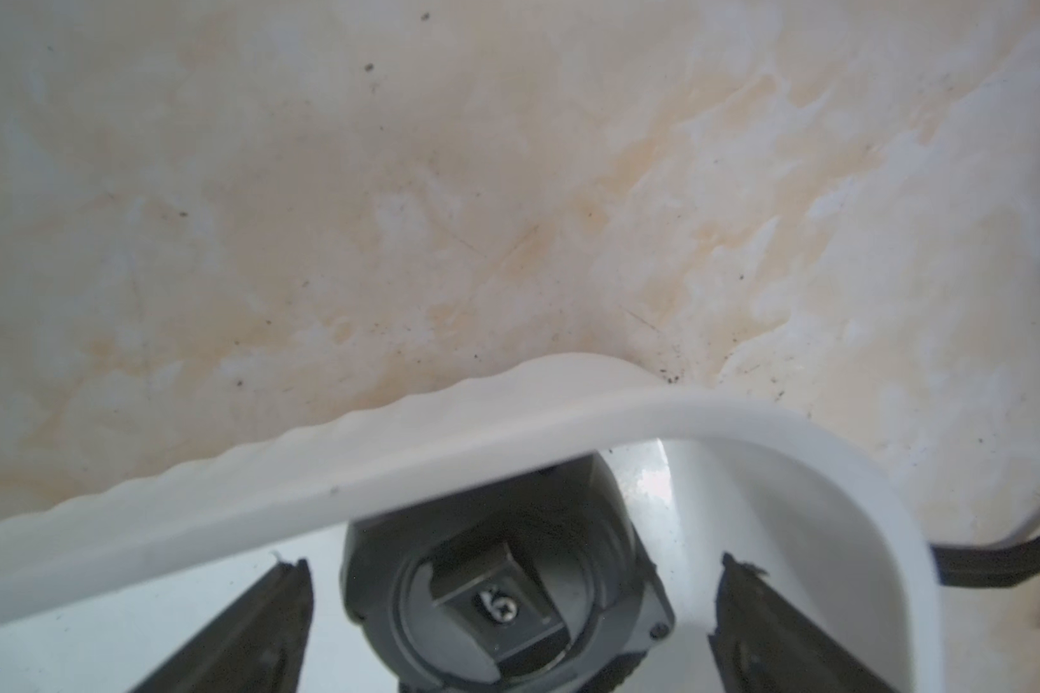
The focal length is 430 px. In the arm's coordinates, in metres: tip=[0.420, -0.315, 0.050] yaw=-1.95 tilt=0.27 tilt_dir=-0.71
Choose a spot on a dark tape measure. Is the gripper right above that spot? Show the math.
Dark tape measure: at (505, 604)
Going straight down, the gripper lands at: (496, 576)
Gap right in the image ~ 0.001 m
Gap up in the image ~ 0.003 m
Image right, in the arm's axes = (cos(yaw), sin(yaw)) = (cos(-1.95), sin(-1.95)) = (-0.370, -0.929)
Image up, in the arm's axes = (-sin(yaw), cos(yaw)) = (0.929, -0.370)
Move = gap right * image right + gap up * image up = 0.001 * (-0.370, -0.929) + 0.003 * (0.929, -0.370) = (0.002, -0.002) m
Goal = tip + move = (0.420, -0.315) + (0.002, -0.002) = (0.422, -0.317) m
Length of the move = sqrt(0.002**2 + (-0.002)**2) = 0.003 m
Lined up (within 0.02 m)? 0.003 < 0.02, so yes
